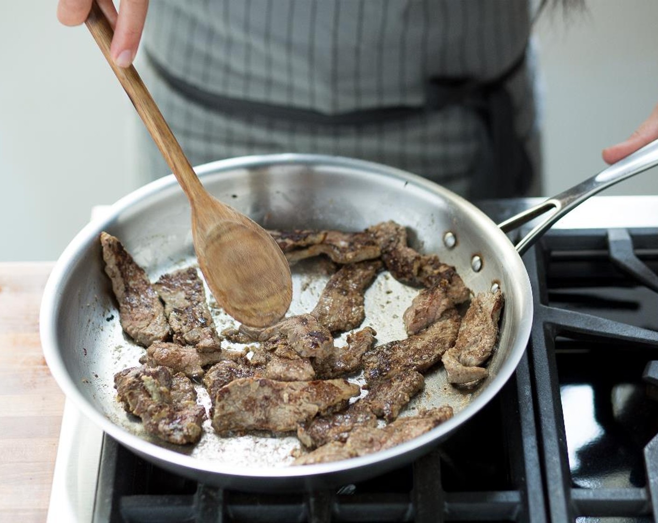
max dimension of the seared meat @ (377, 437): 99 mm
